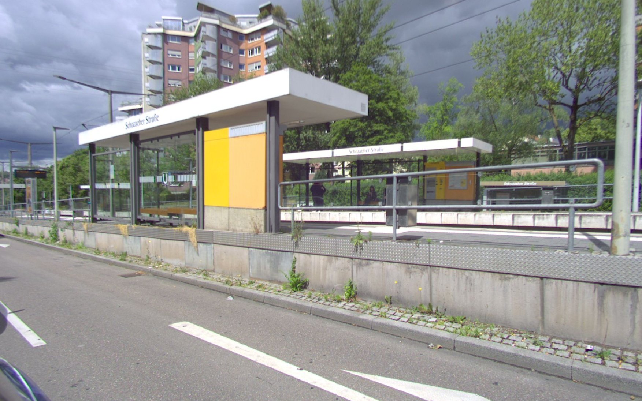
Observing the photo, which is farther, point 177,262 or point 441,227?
point 177,262

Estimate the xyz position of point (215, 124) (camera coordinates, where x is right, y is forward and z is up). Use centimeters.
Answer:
(-255, 883, 179)

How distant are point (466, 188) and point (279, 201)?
1080 centimetres

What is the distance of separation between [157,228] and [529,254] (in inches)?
327

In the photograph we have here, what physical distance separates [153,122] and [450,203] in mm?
7639

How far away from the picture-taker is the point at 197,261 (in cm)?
794

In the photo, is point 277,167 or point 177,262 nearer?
point 277,167

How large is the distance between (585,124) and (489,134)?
8888 mm

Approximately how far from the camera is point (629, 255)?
327 cm

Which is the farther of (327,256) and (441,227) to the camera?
(441,227)

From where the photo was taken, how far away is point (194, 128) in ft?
30.6

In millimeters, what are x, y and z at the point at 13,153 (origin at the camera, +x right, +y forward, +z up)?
(-19608, 23116, 2912)

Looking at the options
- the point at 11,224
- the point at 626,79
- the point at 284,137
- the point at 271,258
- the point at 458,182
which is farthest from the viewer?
the point at 11,224

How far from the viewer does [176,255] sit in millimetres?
8593

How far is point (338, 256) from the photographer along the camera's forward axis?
17.7ft

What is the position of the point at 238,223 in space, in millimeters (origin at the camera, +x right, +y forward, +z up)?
(-1614, 7111, -435)

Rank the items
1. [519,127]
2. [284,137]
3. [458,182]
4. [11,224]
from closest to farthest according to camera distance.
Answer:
[284,137]
[458,182]
[11,224]
[519,127]

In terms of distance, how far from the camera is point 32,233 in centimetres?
1852

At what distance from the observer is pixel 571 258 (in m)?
3.56

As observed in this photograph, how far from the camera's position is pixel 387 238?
5.32 m

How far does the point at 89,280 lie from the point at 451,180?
13052 millimetres

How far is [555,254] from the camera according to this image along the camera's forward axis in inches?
144

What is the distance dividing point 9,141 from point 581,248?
58.0 m
